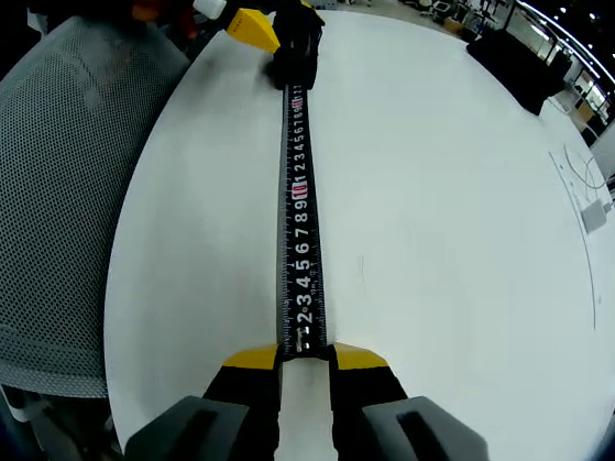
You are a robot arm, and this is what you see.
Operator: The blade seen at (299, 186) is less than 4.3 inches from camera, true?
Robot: No.
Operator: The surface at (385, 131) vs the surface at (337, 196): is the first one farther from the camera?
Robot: Yes.
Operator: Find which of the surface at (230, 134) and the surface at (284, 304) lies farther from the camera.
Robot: surface at (230, 134)
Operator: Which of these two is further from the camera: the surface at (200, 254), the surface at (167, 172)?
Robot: surface at (167, 172)
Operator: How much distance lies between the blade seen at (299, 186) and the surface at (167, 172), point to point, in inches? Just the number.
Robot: 4.7
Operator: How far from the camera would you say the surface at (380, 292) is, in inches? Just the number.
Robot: 5.5
